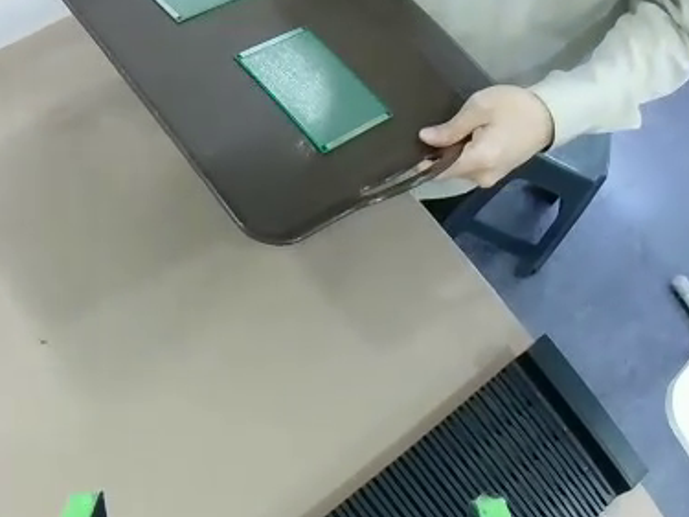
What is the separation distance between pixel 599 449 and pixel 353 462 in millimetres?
248

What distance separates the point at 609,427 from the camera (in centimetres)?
61.4

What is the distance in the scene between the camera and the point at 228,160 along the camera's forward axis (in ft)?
1.62

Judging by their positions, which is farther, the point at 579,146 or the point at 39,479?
the point at 579,146

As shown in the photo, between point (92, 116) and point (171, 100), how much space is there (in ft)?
0.75

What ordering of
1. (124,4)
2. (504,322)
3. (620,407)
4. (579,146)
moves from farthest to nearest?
(620,407)
(579,146)
(504,322)
(124,4)

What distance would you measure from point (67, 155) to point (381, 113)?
1.121 ft

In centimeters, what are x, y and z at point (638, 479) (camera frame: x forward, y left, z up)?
(59.5, -30.2, -21.3)

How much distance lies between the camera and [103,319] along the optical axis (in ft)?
1.94

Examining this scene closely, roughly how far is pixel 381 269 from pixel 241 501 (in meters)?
0.27

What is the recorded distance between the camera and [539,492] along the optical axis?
0.60m

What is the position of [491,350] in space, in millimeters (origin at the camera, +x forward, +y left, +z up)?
(670, -154, -93)

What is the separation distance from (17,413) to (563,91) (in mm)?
565

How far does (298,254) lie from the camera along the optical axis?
2.191ft

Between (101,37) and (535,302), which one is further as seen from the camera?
(535,302)

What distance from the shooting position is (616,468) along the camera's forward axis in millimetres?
598

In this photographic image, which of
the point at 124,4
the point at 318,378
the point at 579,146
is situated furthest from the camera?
the point at 579,146

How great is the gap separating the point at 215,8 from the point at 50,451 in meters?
0.43

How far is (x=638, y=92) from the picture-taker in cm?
57.1

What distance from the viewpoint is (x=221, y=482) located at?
554mm

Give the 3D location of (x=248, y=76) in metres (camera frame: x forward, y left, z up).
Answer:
(0.538, 0.078, 0.154)

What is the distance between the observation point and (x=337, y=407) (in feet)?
1.99

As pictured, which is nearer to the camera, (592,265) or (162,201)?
(162,201)
